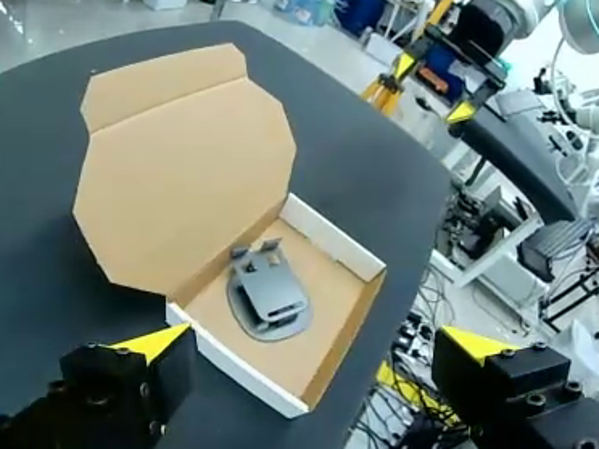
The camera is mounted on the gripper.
The estimated depth of the spot at (491, 31) from the camera is 319 mm.
Between the spot at (234, 322) and the spot at (251, 79), the more distant from the lens is the spot at (251, 79).
The spot at (551, 280) and the spot at (145, 380) differ in depth, and the closer of them is the spot at (145, 380).
In this image, the depth of the spot at (118, 65) is roughly 469 mm.
The range from the camera to the spot at (417, 166) is 655 mm.
The estimated distance from the spot at (417, 166) to the spot at (145, 380) is 664 mm.
